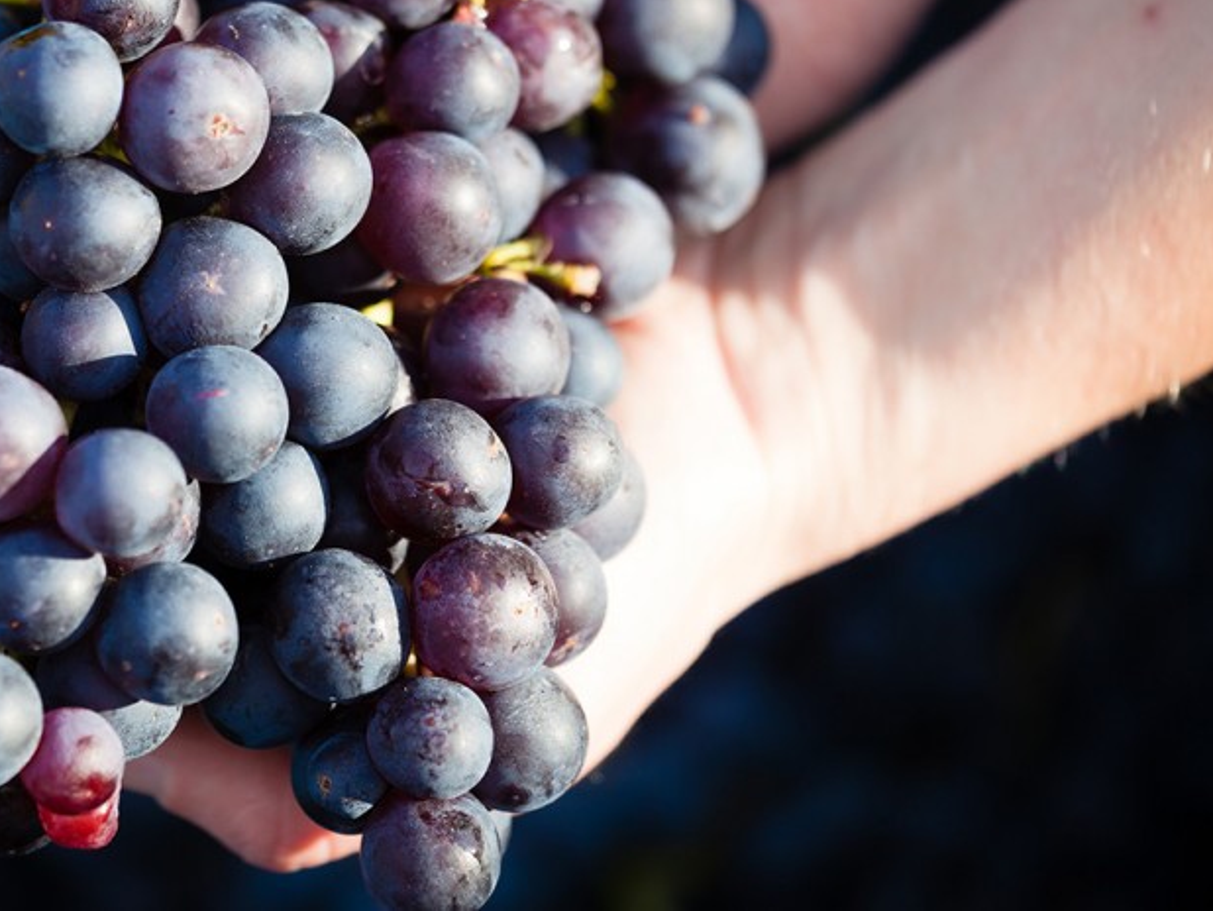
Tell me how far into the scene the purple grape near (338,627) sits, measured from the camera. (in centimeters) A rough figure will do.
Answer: Looks like 25 centimeters.
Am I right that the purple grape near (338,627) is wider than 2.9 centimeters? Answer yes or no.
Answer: no
